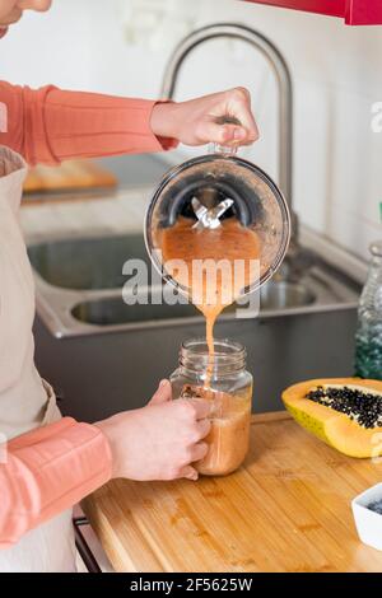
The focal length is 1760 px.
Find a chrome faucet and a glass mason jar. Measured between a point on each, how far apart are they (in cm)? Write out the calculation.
Chrome faucet: at (282, 84), depth ≈ 244.3 cm
Glass mason jar: at (222, 397), depth ≈ 183.1 cm
Offset across the image ≈ 41.2 cm
Depth offset = 244.3 − 183.1 = 61.2 cm
Distance = √(offset across the image² + depth offset²) = √(41.2² + 61.2²) = 73.8 cm
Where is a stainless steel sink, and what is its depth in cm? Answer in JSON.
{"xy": [154, 333], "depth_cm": 228.6}
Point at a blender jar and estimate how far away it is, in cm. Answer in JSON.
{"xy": [219, 204], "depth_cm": 187.8}
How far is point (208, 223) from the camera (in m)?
1.88
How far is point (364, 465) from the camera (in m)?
1.85
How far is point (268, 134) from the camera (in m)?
2.87
